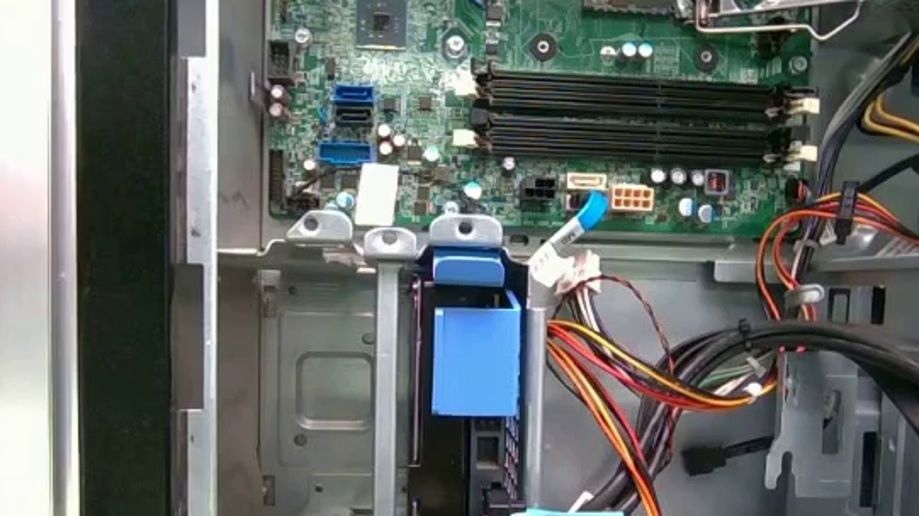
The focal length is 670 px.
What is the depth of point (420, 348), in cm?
16.5
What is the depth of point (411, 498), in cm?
16.9
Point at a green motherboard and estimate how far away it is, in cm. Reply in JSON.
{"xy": [394, 4], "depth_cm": 29.0}
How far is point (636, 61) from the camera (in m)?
0.299
